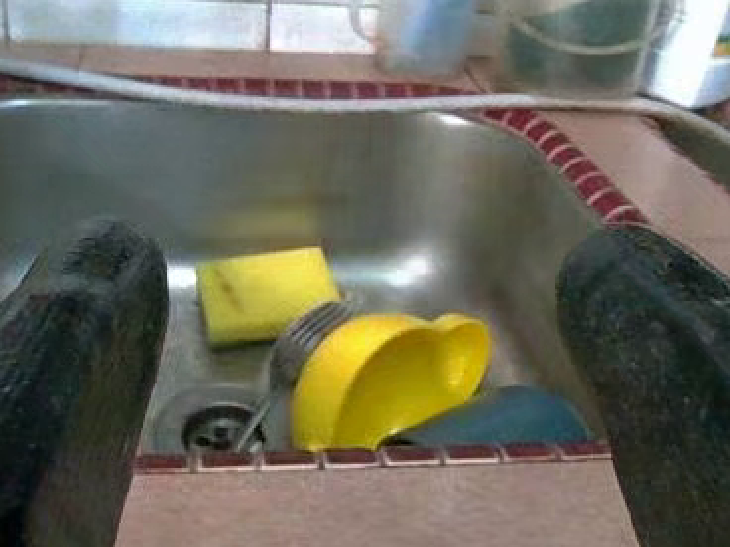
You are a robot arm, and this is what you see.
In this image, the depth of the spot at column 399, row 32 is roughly 0.544 m.
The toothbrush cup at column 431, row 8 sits 0.532 m from the camera.
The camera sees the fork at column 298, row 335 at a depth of 0.438 m.
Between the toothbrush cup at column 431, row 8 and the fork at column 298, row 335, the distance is 0.247 m.
